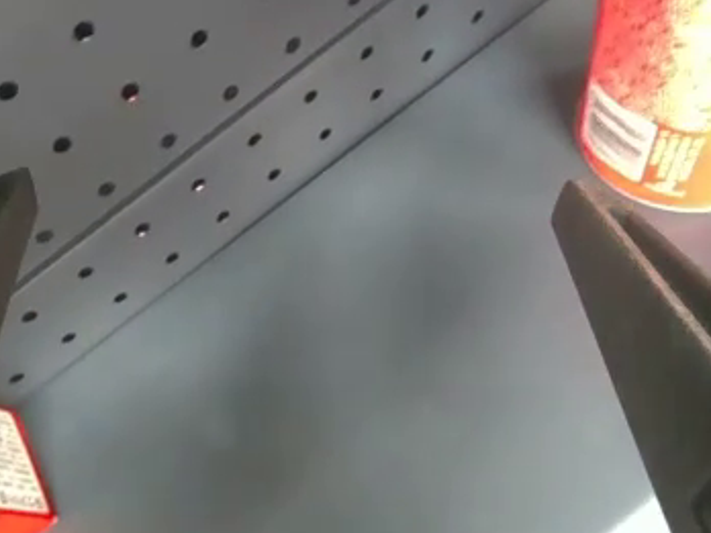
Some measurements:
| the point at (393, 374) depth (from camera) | 23 cm |
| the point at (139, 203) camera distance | 21 cm |
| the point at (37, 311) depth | 21 cm |
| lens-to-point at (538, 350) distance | 23 cm |
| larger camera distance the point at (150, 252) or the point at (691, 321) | the point at (150, 252) |
